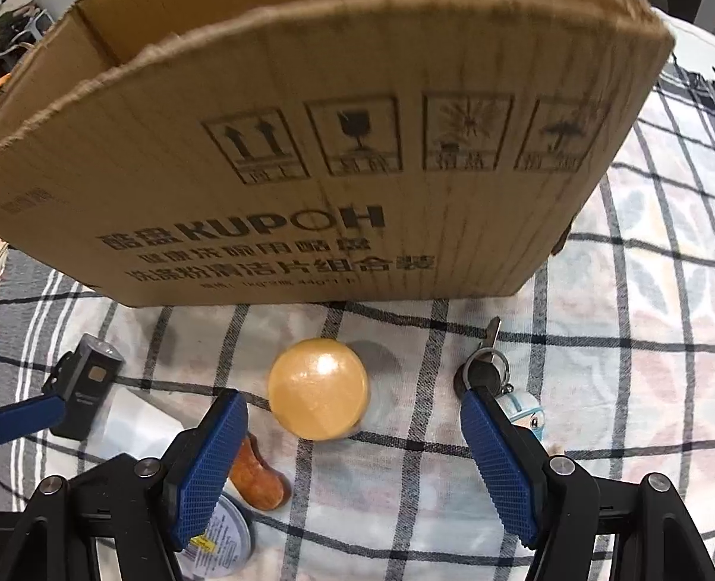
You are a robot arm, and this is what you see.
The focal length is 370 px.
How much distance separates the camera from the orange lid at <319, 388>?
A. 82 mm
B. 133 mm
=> B.
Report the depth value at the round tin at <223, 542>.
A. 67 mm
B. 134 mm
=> B.
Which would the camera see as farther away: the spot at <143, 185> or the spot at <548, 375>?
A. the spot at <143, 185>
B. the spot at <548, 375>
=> B.
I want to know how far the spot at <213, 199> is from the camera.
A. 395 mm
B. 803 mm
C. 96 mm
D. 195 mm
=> C.
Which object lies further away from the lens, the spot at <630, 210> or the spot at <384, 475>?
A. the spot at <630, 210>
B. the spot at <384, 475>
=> A.
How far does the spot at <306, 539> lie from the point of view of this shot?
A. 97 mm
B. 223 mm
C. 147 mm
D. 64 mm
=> C.
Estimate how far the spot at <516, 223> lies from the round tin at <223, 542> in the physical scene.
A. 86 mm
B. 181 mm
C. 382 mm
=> B.
